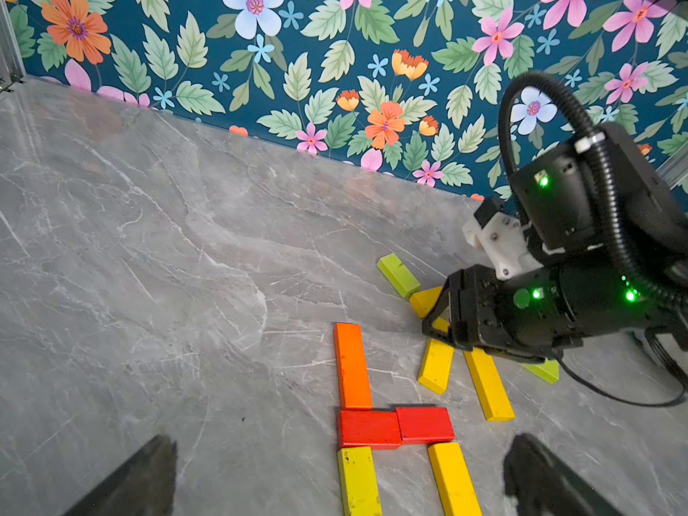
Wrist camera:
1. How far forward until the jaws are level with the orange bar @ (350, 353) in centimetres? Just the number.
22.2
2. How far forward until the jaws are level with the lime green block @ (390, 266) in centimetres? Just the number.
35.8
3. How far forward until the jaws are level with the dull yellow block @ (493, 396) in centimetres? Just the number.
22.0
4. Is the lime green block @ (390, 266) on the left or right of the gripper as seen in the photo?
right
5. sideways offset the dull yellow block @ (493, 396) vs gripper
Measure in centimetres. Just the number. Count right as positive.
16.6
